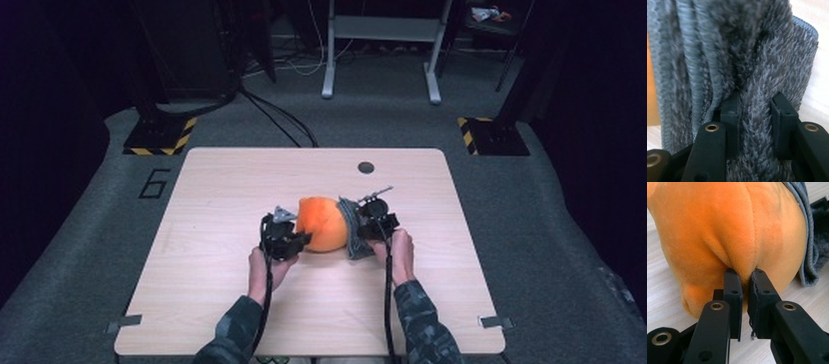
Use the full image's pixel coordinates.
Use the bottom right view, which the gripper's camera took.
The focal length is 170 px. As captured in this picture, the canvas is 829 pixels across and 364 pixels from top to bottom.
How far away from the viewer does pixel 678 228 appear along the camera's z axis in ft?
0.306

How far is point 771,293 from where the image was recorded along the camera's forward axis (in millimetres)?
78

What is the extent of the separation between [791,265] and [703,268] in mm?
64

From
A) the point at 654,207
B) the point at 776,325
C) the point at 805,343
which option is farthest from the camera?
the point at 654,207

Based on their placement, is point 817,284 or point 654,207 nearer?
point 654,207

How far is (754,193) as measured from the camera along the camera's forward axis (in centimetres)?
8.6

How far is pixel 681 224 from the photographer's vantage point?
9.2 centimetres

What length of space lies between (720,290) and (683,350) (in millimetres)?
37

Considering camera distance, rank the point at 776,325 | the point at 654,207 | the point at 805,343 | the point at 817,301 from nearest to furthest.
the point at 805,343
the point at 776,325
the point at 654,207
the point at 817,301

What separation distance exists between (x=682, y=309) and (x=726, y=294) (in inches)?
3.86

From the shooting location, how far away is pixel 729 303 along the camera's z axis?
7.8 cm

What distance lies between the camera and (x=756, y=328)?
0.080 meters

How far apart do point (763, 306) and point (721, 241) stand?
4.1 centimetres

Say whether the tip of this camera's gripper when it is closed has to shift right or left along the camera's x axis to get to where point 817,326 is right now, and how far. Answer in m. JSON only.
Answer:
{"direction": "right", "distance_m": 0.025}

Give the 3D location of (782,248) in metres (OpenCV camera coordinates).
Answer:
(0.028, -0.015, 0.106)

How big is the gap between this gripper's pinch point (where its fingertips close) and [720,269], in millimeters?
21

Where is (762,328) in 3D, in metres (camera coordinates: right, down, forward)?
(0.012, 0.027, 0.080)

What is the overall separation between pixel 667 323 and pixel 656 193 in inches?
4.31

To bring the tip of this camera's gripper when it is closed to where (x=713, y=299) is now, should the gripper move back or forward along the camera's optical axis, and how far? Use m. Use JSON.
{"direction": "back", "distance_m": 0.029}

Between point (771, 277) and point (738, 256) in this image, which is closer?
point (738, 256)

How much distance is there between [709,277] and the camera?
0.104 m

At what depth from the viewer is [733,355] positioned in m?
0.149

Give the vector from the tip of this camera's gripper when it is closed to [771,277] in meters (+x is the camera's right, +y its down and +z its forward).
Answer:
(0.020, -0.005, 0.004)

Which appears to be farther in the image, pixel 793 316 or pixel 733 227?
pixel 733 227

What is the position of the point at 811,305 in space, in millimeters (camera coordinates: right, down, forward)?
(85, 38, 196)

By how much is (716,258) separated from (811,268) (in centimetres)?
13.1

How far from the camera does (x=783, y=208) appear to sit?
0.115 meters
